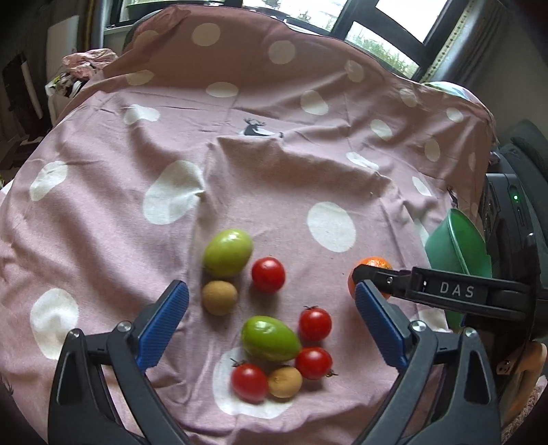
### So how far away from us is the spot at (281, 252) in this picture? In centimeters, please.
20.7cm.

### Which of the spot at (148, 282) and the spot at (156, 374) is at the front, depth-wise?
The spot at (156, 374).

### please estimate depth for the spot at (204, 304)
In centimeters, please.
14.3cm.

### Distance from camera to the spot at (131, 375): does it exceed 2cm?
Yes.

